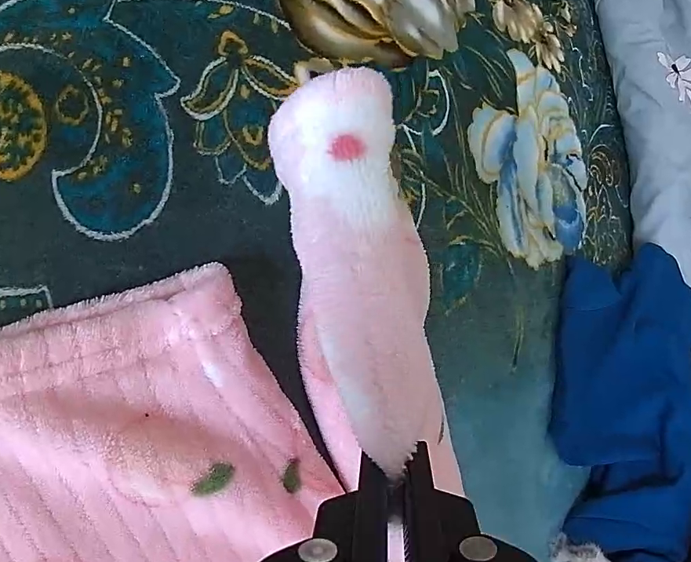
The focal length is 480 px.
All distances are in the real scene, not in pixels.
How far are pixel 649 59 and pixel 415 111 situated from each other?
0.428 meters

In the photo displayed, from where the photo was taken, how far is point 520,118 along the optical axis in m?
0.387

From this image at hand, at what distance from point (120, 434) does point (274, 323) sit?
3.65 inches

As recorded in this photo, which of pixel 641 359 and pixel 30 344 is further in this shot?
pixel 641 359

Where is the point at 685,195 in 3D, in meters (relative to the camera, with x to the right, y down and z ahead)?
(0.433, -0.123, 0.503)

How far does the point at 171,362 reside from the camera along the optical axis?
0.176 meters

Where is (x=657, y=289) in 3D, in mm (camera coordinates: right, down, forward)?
(332, 1, 437)

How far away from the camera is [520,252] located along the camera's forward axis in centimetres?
36.7

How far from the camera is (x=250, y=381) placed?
0.632 ft

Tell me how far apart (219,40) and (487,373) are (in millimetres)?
275

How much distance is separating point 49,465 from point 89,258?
81mm

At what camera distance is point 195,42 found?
0.207 m

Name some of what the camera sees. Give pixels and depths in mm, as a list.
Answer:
- pink garment [91,421]: 151 mm
- floral blanket [75,107]: 170 mm

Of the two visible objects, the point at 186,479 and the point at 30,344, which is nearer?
the point at 30,344

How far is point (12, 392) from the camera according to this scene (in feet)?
0.442

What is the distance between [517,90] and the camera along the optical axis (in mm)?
388

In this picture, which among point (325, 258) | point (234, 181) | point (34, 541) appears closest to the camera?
point (325, 258)

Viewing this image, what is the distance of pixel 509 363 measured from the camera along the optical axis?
347 mm
